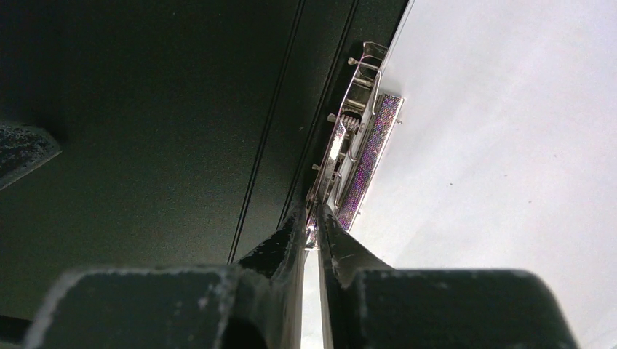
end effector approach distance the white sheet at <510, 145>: 0.9 in
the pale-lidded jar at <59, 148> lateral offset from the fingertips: No pale-lidded jar in view
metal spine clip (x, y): <356, 137>
